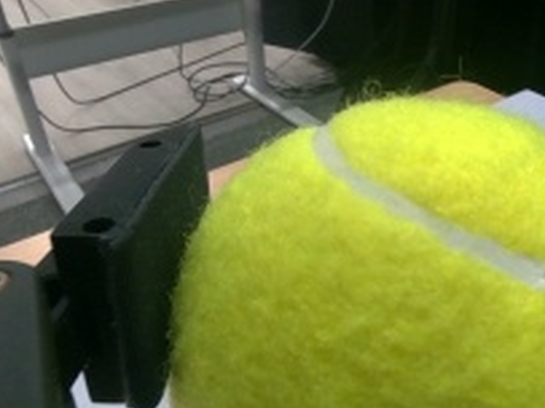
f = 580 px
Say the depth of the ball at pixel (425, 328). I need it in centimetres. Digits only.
5
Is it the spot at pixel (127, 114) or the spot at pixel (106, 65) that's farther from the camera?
spot at pixel (106, 65)
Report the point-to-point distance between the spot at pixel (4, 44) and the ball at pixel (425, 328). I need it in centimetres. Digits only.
185
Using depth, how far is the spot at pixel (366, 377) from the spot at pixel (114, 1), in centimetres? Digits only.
342
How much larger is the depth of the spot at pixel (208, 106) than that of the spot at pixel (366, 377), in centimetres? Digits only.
215
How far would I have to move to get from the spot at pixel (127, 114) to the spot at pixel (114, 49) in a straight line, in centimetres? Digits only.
33
